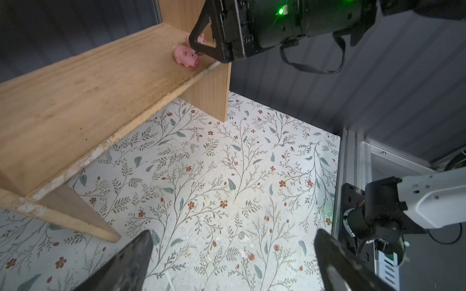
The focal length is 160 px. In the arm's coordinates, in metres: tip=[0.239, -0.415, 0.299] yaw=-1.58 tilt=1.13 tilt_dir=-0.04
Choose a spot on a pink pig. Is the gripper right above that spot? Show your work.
Pink pig: pixel (187, 58)
Where the gripper would land: (220, 270)
Gap right in the picture ~ -0.077 m
Gap up in the picture ~ 0.281 m
Picture right, in the arm's axes = (cos(yaw), sin(yaw)) = (cos(-1.58), sin(-1.58)) = (-0.009, -1.000)
Picture up, in the arm's axes = (-sin(yaw), cos(yaw)) = (1.000, -0.009)
Move = gap right * picture right + gap up * picture up = -0.077 * (-0.009, -1.000) + 0.281 * (1.000, -0.009) = (0.282, 0.074) m
Goal = tip + move = (0.239, -0.415) + (0.282, 0.074) = (0.521, -0.341) m
Distance to move = sqrt(0.282**2 + 0.074**2) = 0.292 m
Lined up (within 0.02 m)? 0.292 >= 0.02, so no
